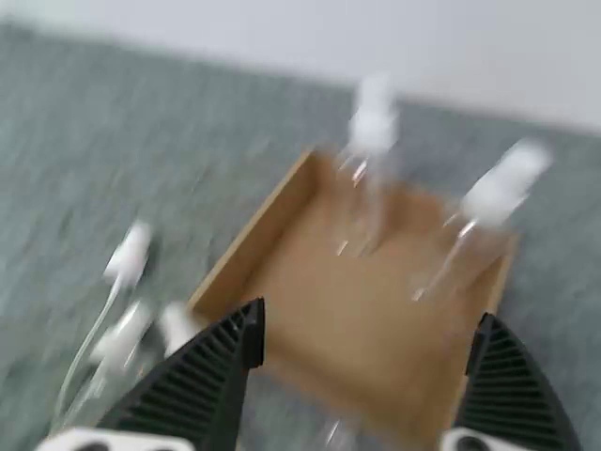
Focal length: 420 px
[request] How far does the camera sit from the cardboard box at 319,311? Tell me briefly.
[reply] The estimated depth of the cardboard box at 319,311 from the camera is 297 mm.
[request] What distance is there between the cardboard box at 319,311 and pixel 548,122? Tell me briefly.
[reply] The vector from the cardboard box at 319,311 to pixel 548,122 has a length of 302 mm.
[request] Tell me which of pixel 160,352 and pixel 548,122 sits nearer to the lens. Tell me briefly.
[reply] Between pixel 160,352 and pixel 548,122, the one that comes first in depth is pixel 160,352.
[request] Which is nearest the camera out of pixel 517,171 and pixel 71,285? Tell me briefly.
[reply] Of pixel 517,171 and pixel 71,285, the one in front from the camera's view is pixel 517,171.
